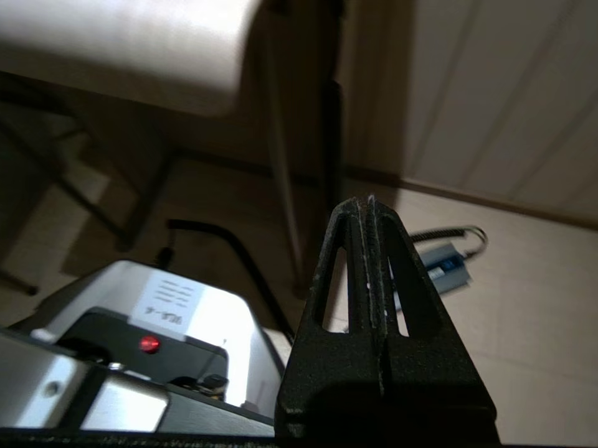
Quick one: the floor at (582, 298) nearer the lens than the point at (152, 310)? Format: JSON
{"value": false}
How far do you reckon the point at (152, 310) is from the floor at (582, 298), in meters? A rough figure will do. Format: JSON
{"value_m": 1.05}
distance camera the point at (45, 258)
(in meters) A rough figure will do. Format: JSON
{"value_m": 1.14}
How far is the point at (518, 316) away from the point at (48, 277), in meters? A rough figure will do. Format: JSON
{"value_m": 1.24}
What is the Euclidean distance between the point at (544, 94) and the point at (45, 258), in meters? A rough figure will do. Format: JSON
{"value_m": 1.27}
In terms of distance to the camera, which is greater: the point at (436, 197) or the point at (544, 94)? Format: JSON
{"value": "point at (436, 197)"}
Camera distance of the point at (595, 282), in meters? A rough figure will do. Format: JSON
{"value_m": 1.02}
